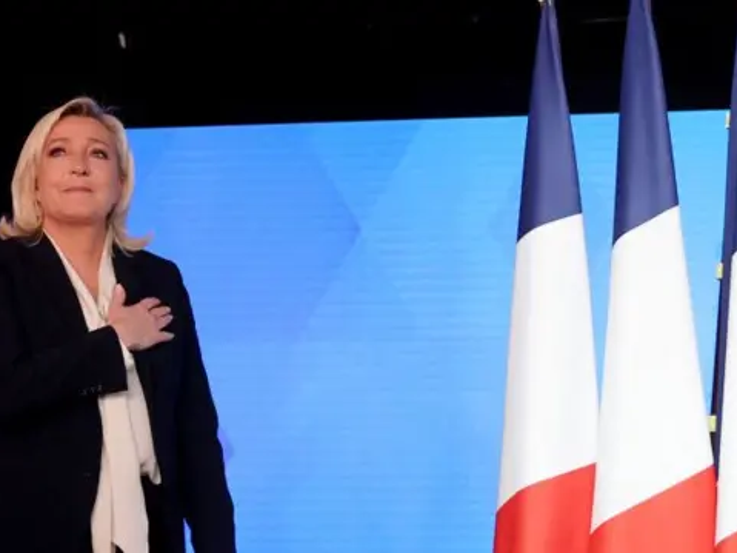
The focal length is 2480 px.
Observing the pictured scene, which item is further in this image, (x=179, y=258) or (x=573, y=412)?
(x=179, y=258)

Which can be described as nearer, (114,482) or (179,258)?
(114,482)

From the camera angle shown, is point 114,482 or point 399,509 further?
point 399,509

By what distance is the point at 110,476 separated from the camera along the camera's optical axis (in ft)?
13.9

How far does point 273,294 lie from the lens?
6.73 meters

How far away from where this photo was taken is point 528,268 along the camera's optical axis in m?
4.82

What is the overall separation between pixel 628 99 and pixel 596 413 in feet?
2.02

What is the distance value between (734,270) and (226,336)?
8.00ft

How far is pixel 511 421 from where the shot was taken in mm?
4762

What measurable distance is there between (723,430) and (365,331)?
230cm

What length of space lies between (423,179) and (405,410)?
63cm

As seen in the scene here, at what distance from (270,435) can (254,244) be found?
1.78ft

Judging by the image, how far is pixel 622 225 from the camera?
471 cm

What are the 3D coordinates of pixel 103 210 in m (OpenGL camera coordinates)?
(-0.48, 0.12, -4.53)

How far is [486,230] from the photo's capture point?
260 inches

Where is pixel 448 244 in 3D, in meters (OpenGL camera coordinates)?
(0.21, 0.09, -6.61)

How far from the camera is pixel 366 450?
21.5ft

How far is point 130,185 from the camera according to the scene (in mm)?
4683

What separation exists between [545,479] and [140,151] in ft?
8.12

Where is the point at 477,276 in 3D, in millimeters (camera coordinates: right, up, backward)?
(290, 0, -6578)

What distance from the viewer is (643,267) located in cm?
461
